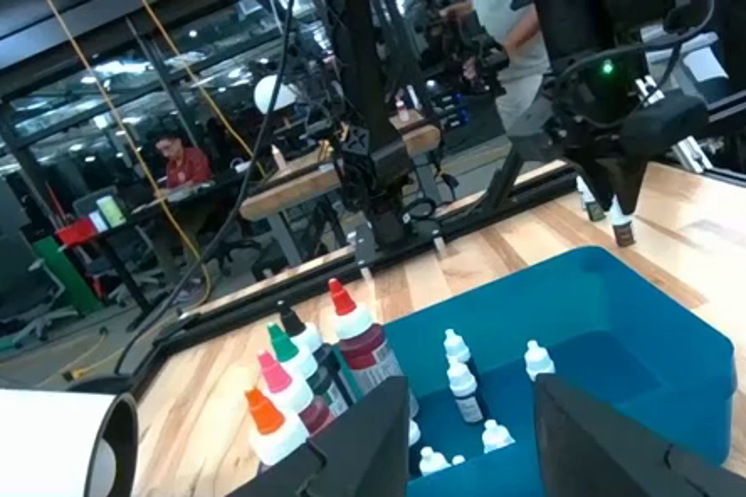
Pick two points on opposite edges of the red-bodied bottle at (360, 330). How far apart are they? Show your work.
Physical span ≈ 3.0 cm
Edge pixels: (339, 341), (377, 322)
Span in pixels = sqrt((377 - 339)^2 + (341 - 322)^2) = 42 px
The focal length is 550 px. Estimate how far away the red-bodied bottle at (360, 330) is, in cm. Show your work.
Distance from the camera = focal length * physical span / span in pixels = 550 * 3.0 / 42 = 39.3 cm
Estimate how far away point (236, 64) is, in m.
3.435
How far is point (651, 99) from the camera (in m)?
0.456
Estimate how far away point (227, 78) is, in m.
3.445
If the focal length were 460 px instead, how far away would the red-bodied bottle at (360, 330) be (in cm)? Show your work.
Distance from the camera = focal length * physical span / span in pixels = 460 * 3.0 / 42 = 32.9 cm
